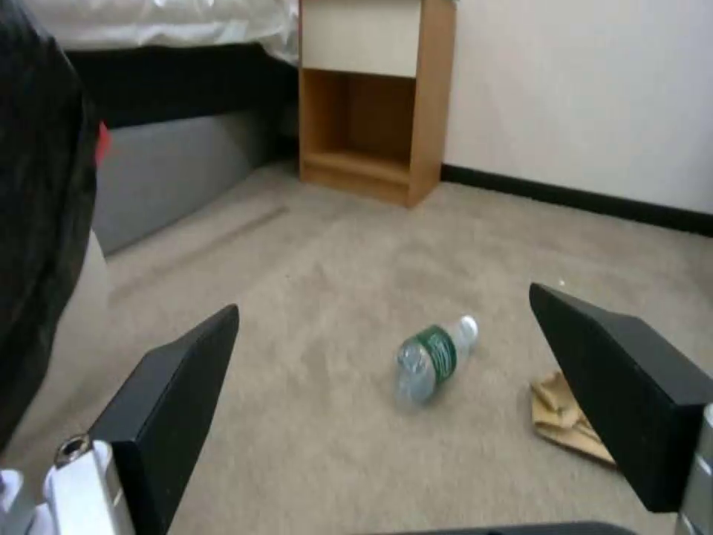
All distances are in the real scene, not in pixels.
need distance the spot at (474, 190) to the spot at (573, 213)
Estimated: 303 millimetres.
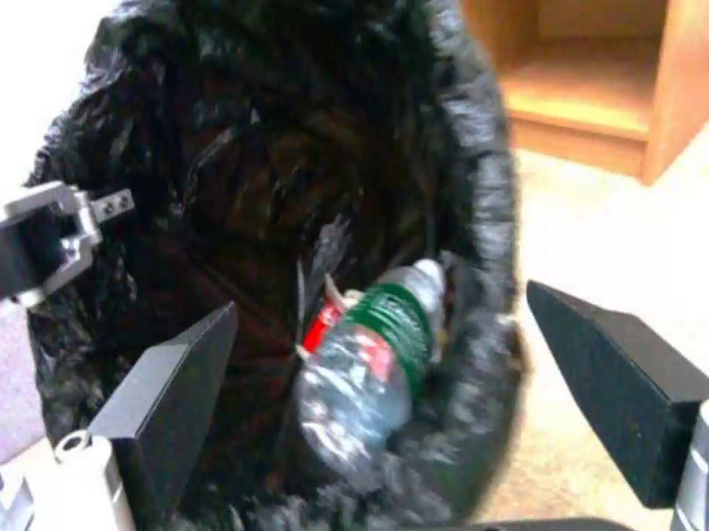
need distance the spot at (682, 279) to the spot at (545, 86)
Estimated: 387 millimetres.
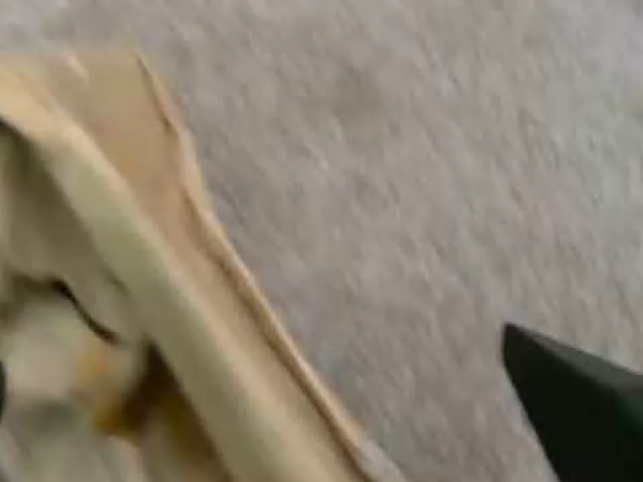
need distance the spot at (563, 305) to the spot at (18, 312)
Estimated: 152 millimetres.
